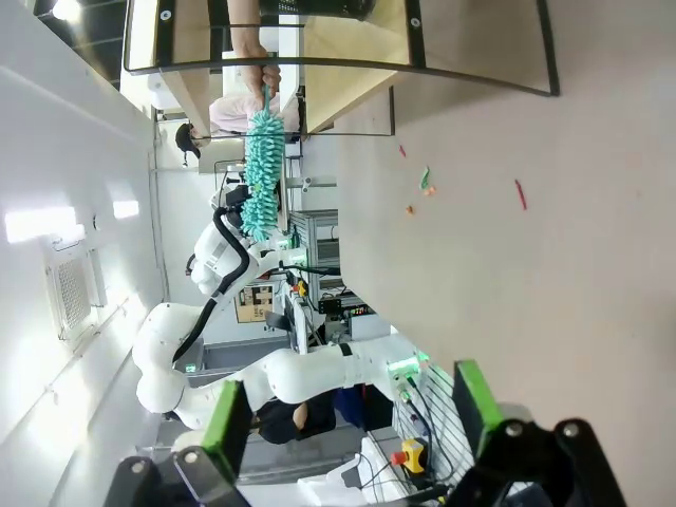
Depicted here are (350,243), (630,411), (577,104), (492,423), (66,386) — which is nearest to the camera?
(492,423)

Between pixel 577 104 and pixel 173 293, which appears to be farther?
pixel 173 293

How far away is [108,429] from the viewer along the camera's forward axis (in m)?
2.693

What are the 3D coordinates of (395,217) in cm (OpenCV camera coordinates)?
(10.8, -8.3, 71.5)

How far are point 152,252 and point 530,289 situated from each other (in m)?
5.515

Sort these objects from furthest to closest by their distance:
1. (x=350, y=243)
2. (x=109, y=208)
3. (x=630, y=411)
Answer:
(x=109, y=208)
(x=350, y=243)
(x=630, y=411)

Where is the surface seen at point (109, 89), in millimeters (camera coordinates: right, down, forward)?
(-2547, -1909, 3402)

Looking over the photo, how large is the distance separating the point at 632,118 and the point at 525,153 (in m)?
0.141

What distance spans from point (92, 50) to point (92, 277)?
135.41 inches

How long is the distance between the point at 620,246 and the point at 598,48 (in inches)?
6.78

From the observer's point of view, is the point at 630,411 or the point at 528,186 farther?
the point at 528,186

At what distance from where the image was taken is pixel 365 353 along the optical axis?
955 millimetres

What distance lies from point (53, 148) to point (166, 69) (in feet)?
9.957

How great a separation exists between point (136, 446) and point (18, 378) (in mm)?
2027

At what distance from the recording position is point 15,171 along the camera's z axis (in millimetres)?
1762

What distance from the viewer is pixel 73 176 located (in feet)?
8.702

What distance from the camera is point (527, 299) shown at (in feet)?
1.254

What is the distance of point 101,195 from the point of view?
3.312m

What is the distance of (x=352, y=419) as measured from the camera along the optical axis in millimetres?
2294

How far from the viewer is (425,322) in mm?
635

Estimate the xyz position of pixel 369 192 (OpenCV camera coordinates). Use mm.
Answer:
(68, -151, 836)

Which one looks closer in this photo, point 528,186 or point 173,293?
point 528,186

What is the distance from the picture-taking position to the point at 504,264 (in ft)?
1.371
